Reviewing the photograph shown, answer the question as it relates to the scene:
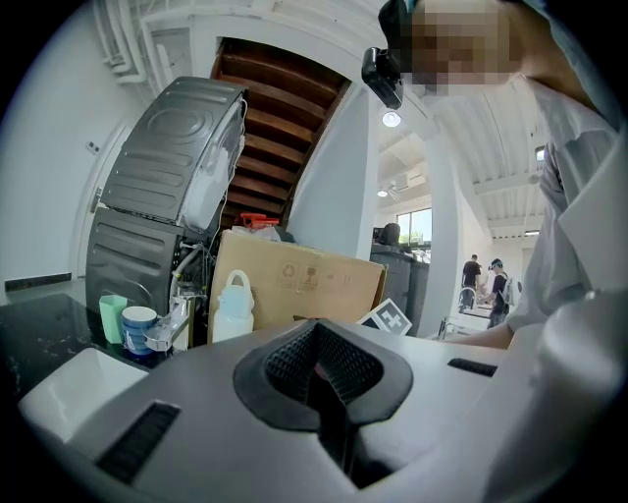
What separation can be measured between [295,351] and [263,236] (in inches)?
21.67

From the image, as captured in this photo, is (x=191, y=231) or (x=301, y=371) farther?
(x=191, y=231)

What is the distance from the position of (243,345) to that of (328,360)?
2.22 inches

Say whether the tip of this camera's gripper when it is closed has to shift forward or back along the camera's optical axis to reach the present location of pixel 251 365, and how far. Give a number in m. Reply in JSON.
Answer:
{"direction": "back", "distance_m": 0.056}

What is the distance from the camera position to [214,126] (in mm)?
497

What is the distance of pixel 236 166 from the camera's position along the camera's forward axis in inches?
62.09

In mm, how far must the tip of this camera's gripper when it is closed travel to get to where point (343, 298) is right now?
362

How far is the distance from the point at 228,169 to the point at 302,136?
1.052 metres

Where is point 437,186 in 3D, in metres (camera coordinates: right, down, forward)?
(1.184, -0.602, 1.130)

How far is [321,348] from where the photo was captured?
0.310ft

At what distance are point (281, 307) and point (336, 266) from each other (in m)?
0.188

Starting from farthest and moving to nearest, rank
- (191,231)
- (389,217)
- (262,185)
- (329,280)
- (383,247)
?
(389,217), (262,185), (383,247), (191,231), (329,280)

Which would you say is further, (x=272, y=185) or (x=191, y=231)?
(x=272, y=185)

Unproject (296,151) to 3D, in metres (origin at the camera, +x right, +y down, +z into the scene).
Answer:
(-0.219, -1.175, 1.609)

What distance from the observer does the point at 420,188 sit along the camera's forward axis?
8.457 ft

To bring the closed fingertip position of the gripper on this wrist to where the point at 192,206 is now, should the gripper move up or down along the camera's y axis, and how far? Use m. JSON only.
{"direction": "up", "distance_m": 0.232}

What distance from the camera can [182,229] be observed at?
1.534ft

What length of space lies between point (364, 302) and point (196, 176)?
33.78 inches

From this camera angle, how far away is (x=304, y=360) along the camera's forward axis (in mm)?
84

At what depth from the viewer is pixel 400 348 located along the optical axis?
0.211 ft

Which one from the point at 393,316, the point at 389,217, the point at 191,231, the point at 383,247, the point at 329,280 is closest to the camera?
the point at 393,316

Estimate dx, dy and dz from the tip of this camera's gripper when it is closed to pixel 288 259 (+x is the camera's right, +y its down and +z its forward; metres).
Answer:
(-0.073, -0.024, 0.255)

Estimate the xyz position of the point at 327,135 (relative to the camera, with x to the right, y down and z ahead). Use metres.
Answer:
(0.165, -1.508, 1.687)

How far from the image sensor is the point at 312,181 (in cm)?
176.5

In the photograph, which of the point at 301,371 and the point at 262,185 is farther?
the point at 262,185

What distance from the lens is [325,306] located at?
1.371 ft

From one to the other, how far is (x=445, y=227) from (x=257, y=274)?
1.458m
